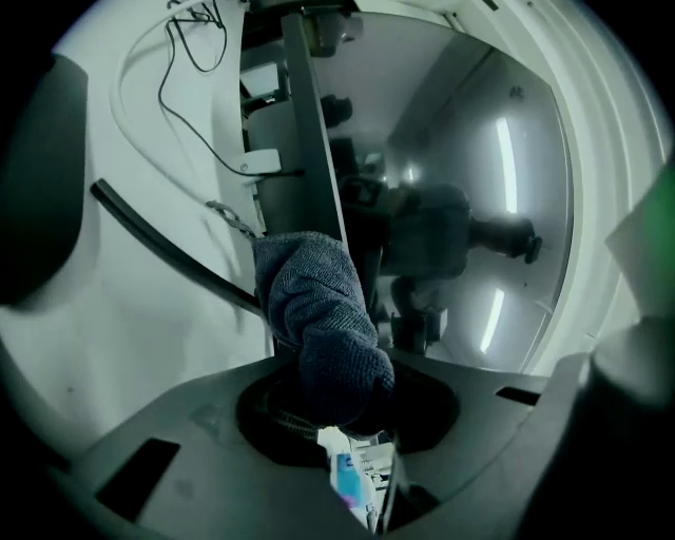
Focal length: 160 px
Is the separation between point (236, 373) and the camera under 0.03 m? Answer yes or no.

no

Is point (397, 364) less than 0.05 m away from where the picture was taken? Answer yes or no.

no

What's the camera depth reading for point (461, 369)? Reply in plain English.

Seen from the camera, point (461, 369) lies at a depth of 0.065 m.

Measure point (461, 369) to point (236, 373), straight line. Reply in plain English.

Measured in 3D, the distance from point (461, 369) to point (236, 373) is 0.126 m.

